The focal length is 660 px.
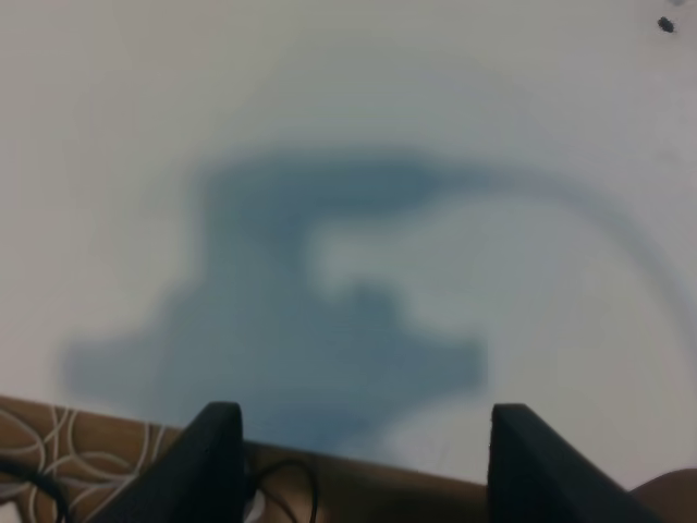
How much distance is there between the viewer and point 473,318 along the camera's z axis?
30.7 cm

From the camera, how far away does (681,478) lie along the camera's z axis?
0.30m

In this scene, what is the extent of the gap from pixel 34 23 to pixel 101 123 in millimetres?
63

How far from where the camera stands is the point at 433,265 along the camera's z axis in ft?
1.02

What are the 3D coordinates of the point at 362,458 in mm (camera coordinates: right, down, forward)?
(6, 86, 290)

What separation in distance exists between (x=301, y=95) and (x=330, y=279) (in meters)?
0.09

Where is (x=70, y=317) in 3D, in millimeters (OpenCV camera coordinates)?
(-123, 26, 295)

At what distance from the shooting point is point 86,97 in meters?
0.32

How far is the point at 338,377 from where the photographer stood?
11.69 inches

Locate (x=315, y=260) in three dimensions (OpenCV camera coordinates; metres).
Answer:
(-0.015, 0.001, 0.308)

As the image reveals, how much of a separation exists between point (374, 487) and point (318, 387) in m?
0.05

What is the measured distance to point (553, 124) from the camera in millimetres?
333

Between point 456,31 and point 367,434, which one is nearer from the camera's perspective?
point 367,434

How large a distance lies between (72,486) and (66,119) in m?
0.17

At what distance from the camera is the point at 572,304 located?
1.023 ft

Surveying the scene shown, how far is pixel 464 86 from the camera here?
0.34 metres

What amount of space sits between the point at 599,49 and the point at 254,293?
0.711 feet

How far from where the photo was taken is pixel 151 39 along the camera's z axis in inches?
12.93

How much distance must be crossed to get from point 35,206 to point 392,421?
18.9 cm

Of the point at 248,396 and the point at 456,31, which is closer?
the point at 248,396
